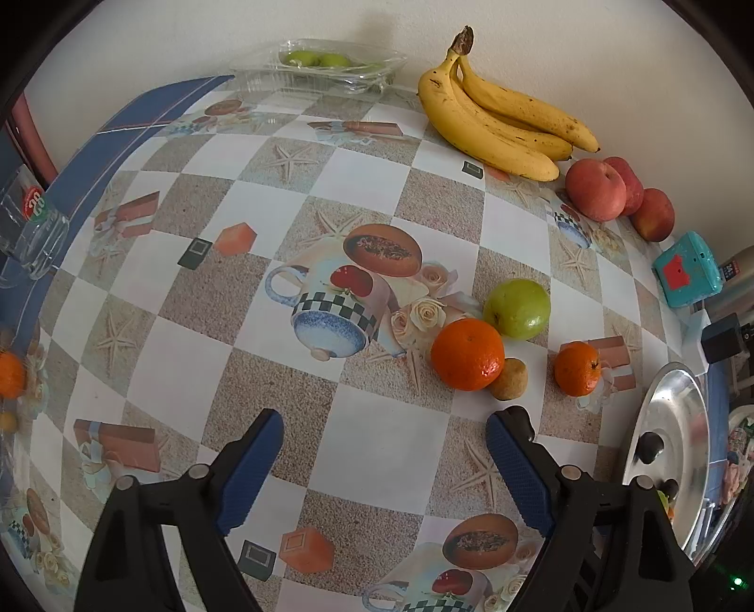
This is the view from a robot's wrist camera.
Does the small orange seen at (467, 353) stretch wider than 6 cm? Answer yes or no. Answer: No
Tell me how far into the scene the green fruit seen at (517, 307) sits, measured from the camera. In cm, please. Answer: 15.2
